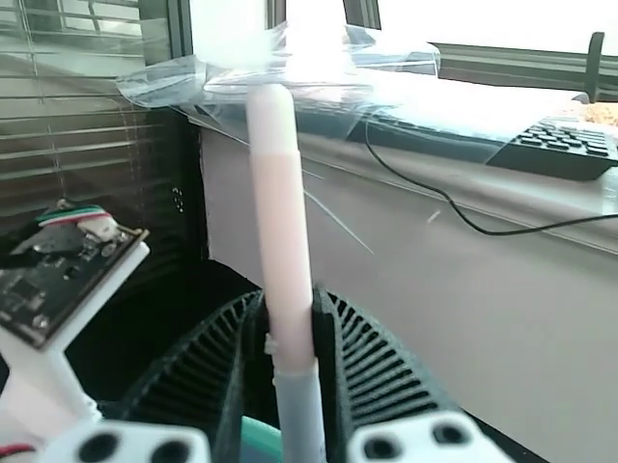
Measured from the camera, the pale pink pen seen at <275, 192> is 12 cm away.
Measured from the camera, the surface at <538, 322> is 38 cm away.
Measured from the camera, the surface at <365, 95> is 41 cm away.
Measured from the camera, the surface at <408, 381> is 9 cm away.
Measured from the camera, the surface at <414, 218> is 42 cm away.
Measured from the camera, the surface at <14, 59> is 48 cm away.
